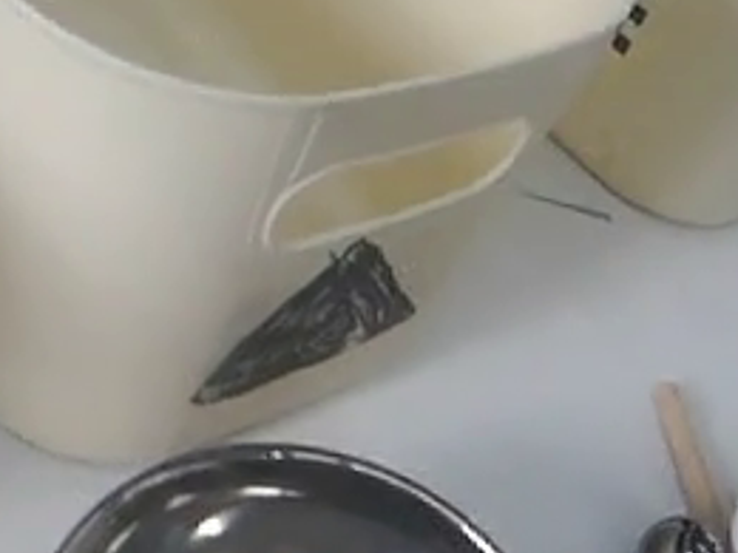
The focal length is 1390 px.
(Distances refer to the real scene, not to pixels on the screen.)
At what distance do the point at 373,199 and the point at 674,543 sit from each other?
0.438ft

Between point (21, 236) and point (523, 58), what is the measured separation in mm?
119

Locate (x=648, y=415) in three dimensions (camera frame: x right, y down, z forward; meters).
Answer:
(0.091, 0.045, 0.455)

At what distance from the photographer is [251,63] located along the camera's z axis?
501 millimetres

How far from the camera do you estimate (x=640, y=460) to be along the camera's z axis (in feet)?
1.44

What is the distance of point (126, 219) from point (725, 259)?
296 millimetres

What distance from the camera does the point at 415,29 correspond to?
433 mm

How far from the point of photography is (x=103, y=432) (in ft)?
1.17

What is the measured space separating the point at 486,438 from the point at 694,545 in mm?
70

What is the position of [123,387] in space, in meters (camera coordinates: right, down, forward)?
(-0.060, 0.027, 0.341)

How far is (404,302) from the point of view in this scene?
385mm

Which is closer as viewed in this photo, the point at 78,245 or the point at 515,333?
the point at 78,245

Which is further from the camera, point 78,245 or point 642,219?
point 642,219

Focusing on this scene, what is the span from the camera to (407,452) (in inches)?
16.19

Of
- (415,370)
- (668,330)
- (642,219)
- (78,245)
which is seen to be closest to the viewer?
(78,245)

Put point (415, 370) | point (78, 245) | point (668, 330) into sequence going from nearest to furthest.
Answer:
1. point (78, 245)
2. point (415, 370)
3. point (668, 330)

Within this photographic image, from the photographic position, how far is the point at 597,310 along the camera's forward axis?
1.583ft

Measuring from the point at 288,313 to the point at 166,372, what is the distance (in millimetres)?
33

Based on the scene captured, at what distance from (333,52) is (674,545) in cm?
19.6

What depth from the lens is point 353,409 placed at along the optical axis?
41.5 cm

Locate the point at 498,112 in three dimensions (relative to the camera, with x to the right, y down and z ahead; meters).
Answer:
(0.030, -0.038, 0.326)

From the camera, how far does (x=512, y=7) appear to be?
39.8 cm

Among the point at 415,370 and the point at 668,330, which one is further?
the point at 668,330
